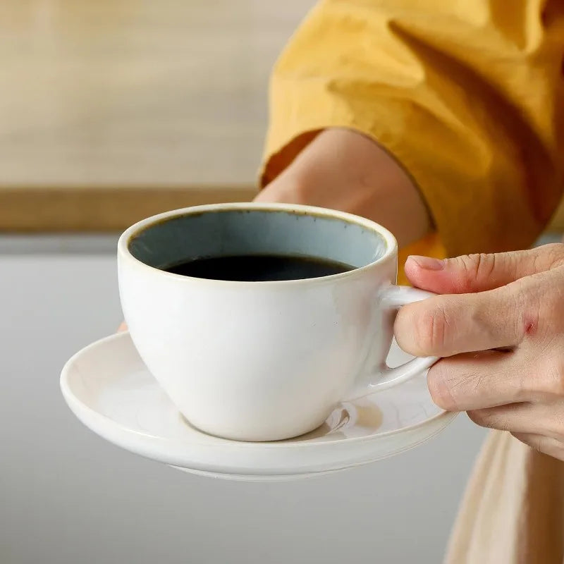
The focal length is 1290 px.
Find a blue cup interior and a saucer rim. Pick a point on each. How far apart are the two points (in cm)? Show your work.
Blue cup interior: at (254, 236), depth ≈ 51.9 cm
Saucer rim: at (220, 440), depth ≈ 48.0 cm
Offset in the image plane ≈ 7.8 cm
Depth offset = 51.9 − 48.0 = 3.9 cm
Total distance = √(offset in the image plane² + depth offset²) = √(7.8² + 3.9²) = 8.7 cm
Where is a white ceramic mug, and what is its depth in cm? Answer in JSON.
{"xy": [264, 321], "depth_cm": 45.7}
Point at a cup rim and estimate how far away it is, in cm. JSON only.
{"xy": [264, 208], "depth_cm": 51.8}
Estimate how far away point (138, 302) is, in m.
0.48
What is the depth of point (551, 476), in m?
0.63
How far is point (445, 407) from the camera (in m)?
0.49
